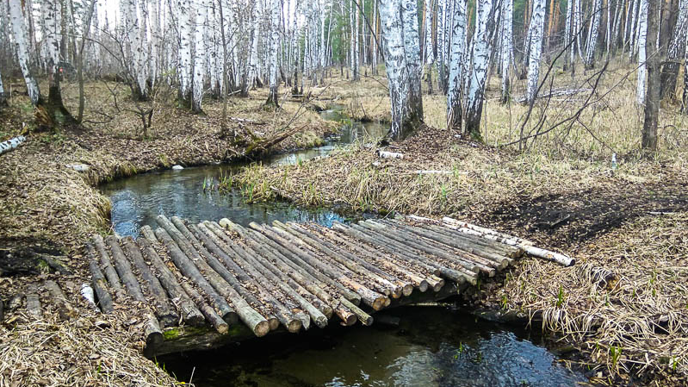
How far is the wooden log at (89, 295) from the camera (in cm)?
437.1
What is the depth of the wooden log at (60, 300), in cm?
413.3
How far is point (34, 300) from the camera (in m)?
3.988
